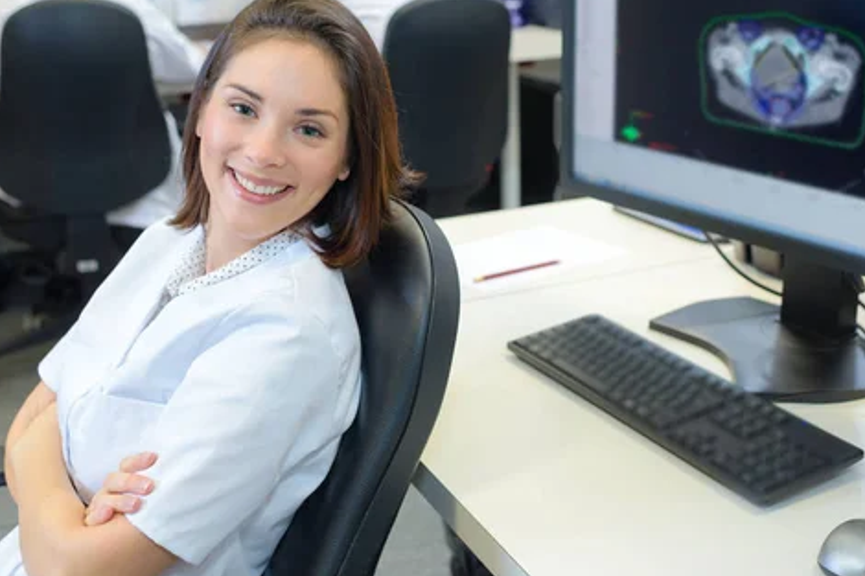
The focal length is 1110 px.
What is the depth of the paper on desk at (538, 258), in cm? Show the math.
Edge pixels: (460, 284), (622, 251)
Actual size across the view ≈ 23.1 cm
Size in the image = √((622 - 460)² + (284 - 251)²) = 165 px
Distance = focal length × actual size / size in the image = 1110 × 23.1 / 165 = 155.4 cm
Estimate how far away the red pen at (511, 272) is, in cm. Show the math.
Edge pixels: (473, 281), (560, 260)
Actual size across the view ≈ 12.0 cm
Size in the image = √((560 - 473)² + (281 - 260)²) = 89 px
Distance = focal length × actual size / size in the image = 1110 × 12.0 / 89 = 149.7 cm
